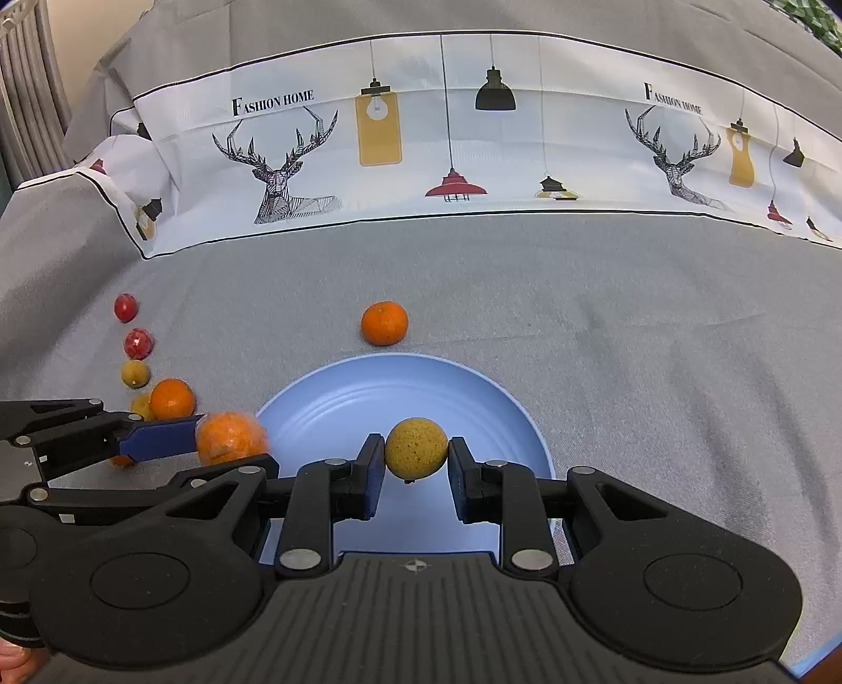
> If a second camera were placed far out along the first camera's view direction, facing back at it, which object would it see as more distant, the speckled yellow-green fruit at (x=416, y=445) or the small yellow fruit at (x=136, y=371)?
the speckled yellow-green fruit
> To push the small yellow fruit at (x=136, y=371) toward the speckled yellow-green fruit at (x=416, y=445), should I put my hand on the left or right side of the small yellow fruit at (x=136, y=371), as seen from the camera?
left
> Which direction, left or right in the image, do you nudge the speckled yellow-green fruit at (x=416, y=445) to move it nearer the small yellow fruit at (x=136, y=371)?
left
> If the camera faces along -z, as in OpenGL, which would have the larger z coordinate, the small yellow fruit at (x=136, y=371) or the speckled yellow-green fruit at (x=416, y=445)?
the speckled yellow-green fruit
